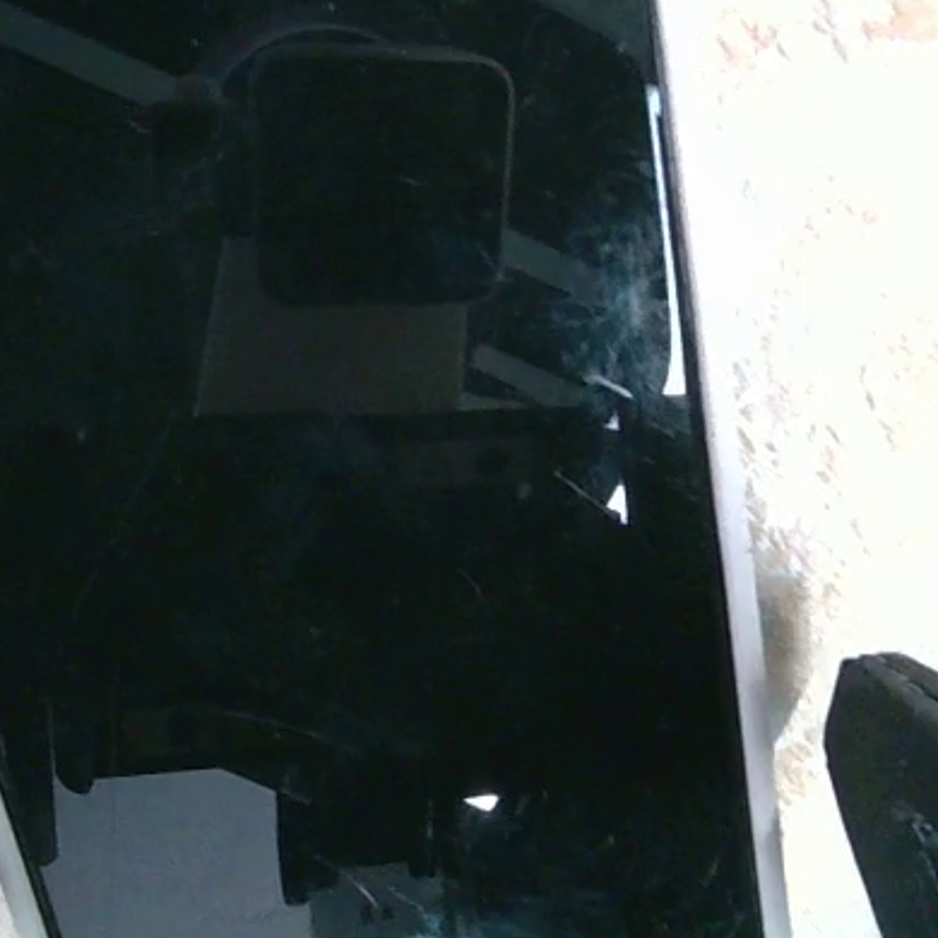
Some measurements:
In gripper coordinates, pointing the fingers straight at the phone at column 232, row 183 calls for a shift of 1.6 centimetres to the left and 5.1 centimetres up.
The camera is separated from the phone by 8.4 centimetres.
